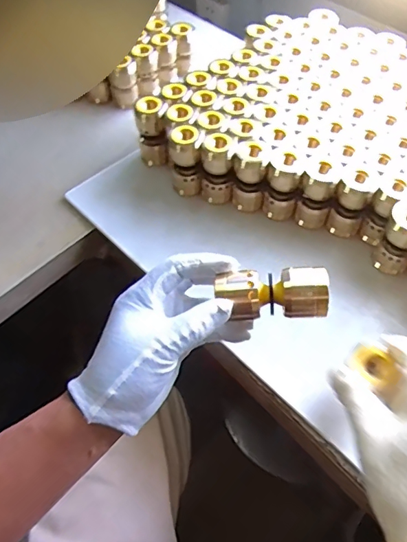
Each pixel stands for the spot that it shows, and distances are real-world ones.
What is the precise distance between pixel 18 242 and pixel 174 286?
28.1 cm

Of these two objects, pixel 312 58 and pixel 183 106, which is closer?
pixel 183 106

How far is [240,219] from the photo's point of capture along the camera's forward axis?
1.992ft

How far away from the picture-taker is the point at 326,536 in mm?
995

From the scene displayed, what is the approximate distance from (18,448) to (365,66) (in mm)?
612

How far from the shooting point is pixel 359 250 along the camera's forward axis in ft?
1.855

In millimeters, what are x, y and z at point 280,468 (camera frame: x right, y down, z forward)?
(194, 494, 1160)

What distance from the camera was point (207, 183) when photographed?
579 millimetres

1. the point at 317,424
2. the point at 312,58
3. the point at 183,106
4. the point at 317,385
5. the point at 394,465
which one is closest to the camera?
the point at 394,465

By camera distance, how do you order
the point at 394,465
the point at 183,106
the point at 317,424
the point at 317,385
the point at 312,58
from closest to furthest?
the point at 394,465, the point at 317,424, the point at 317,385, the point at 183,106, the point at 312,58

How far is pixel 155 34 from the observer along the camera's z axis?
0.712m

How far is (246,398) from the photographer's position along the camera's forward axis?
3.755 feet

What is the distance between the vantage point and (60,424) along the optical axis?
13.17 inches

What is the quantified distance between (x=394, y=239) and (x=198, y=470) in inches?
33.03

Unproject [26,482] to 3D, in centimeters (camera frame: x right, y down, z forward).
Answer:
(-12.3, 14.8, 33.6)

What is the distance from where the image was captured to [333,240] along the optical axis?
1.882 ft

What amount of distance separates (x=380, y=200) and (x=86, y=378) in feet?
1.227

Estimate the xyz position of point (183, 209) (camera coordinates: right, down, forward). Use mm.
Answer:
(-27, -82, 609)

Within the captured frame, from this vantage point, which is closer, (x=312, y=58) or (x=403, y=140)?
(x=403, y=140)

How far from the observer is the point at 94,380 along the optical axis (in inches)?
13.37

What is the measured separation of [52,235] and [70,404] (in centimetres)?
29.2

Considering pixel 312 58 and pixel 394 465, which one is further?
pixel 312 58

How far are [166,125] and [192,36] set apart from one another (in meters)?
0.248
